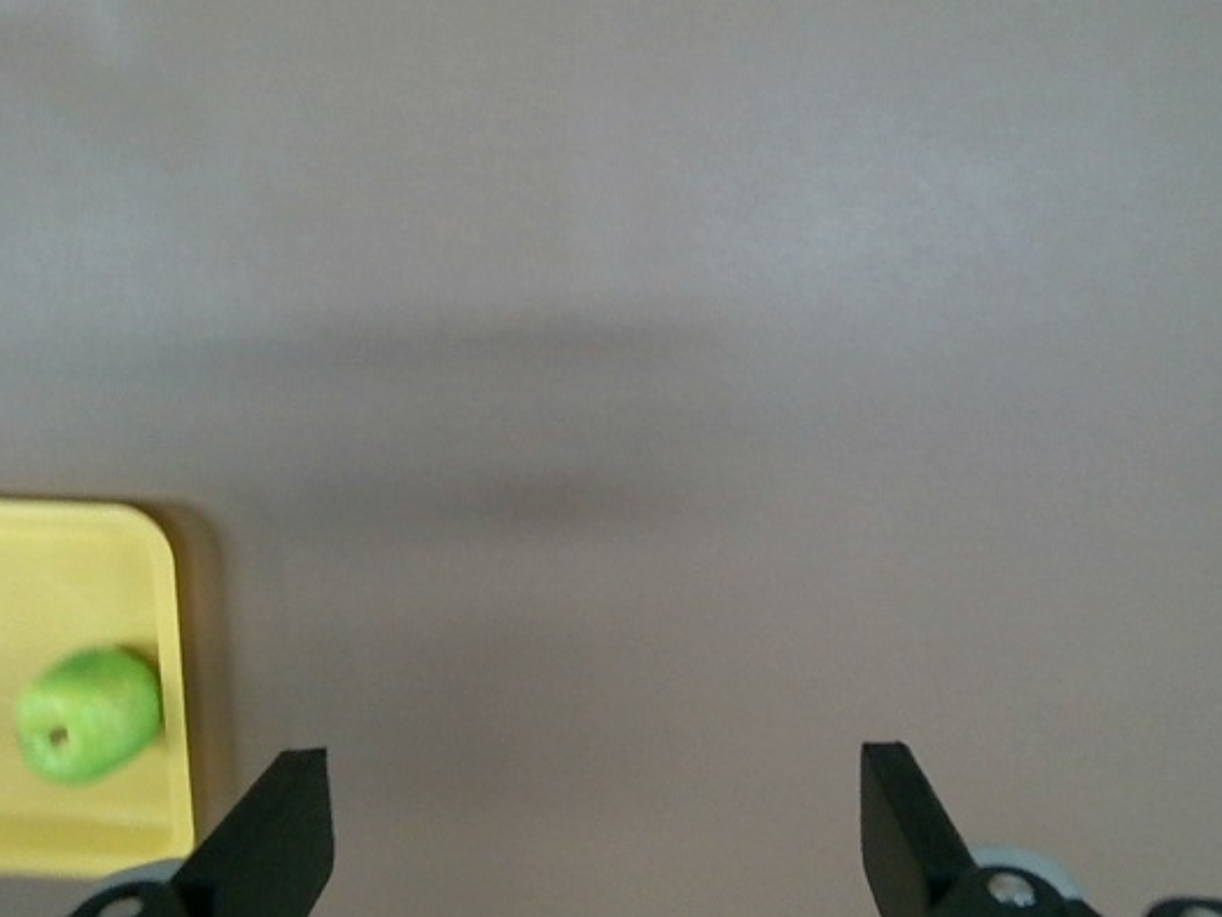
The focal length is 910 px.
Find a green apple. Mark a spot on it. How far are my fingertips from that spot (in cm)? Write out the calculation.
Where the fingertips would meet: at (596, 761), depth ≈ 16.4 cm
Green apple: at (94, 710), depth ≈ 54.9 cm
Forward = object depth − fingertip depth = 54.9 − 16.4 = 38.5 cm
Right of the fingertips ≈ -33.4 cm
Down from the fingertips ≈ 11.1 cm
Distance = √(forward² + right² + down²) = √(38.5² + (-33.4)² + 11.1²) = 52.2 cm
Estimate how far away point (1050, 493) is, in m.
0.56
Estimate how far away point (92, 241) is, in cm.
56.9
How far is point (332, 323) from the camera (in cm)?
56.8
